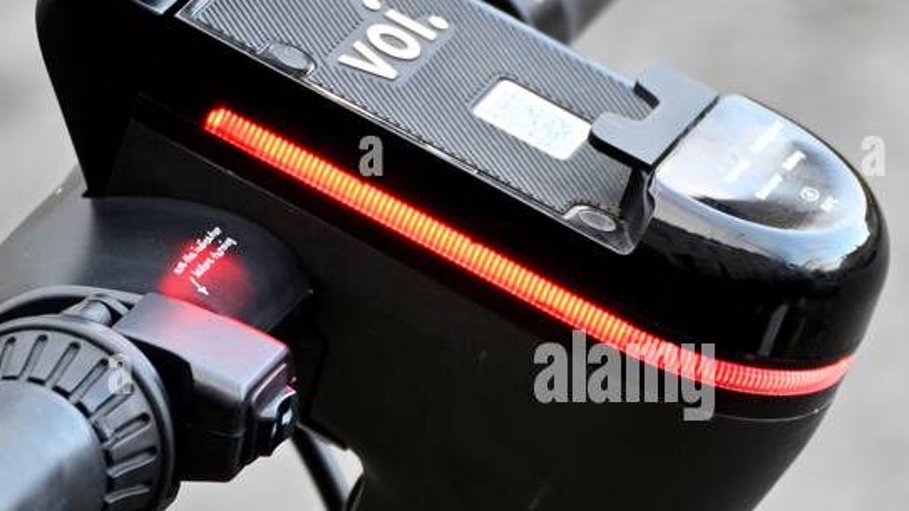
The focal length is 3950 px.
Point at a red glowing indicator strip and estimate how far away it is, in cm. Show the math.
Position in the image: (508, 268)
Edge pixels: (203, 124), (821, 391)
Span in pixels = √((821 − 203)² + (391 − 124)²) = 673 px
True span ≈ 15.9 cm
Distance from the camera = focal length × true span / span in pixels = 3950 × 15.9 / 673 = 93.3 cm
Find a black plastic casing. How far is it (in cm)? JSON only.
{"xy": [431, 347], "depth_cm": 94.6}
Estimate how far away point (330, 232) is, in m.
0.939
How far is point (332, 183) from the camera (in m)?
0.936
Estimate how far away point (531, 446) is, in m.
0.951
